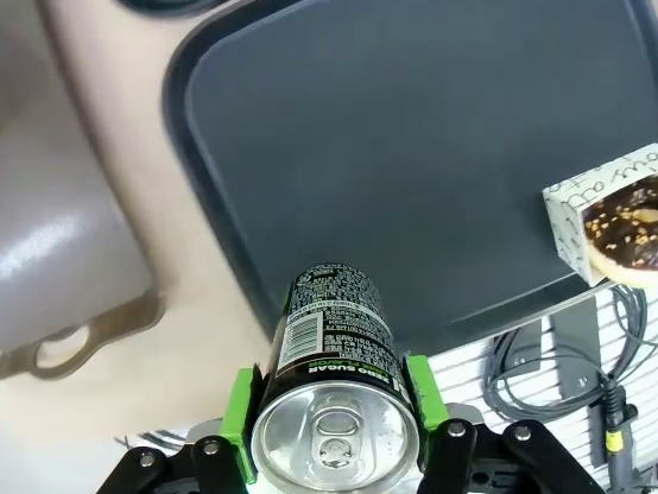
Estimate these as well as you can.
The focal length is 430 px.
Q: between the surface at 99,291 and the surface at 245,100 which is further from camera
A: surface at 99,291
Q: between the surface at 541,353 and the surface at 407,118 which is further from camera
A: surface at 541,353
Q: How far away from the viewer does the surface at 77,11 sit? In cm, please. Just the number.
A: 24.0
